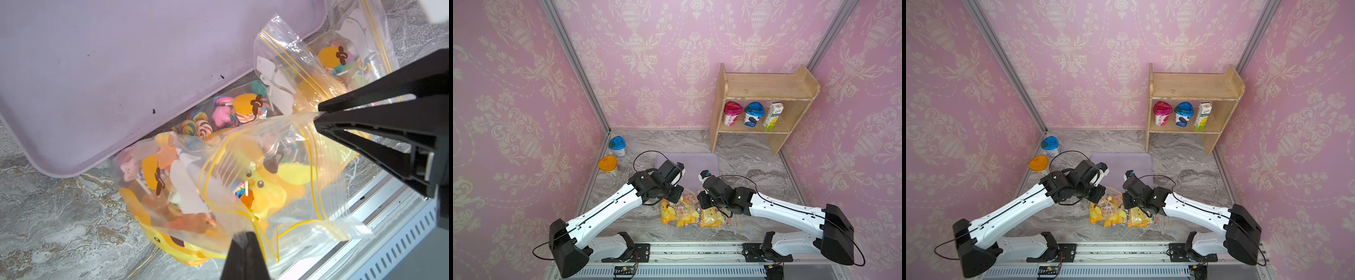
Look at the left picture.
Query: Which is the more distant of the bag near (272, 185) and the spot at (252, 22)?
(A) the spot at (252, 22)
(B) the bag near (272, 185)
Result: A
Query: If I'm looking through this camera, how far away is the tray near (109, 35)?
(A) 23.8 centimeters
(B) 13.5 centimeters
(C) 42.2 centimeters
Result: A
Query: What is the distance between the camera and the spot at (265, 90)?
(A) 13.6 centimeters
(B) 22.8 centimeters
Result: B
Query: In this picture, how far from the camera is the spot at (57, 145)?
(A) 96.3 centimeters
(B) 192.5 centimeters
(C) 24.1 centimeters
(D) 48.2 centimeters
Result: C
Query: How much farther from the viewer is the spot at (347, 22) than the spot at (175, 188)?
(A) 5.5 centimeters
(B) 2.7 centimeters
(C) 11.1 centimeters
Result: A
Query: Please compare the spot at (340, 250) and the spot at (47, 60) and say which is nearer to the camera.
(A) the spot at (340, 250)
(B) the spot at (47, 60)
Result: B
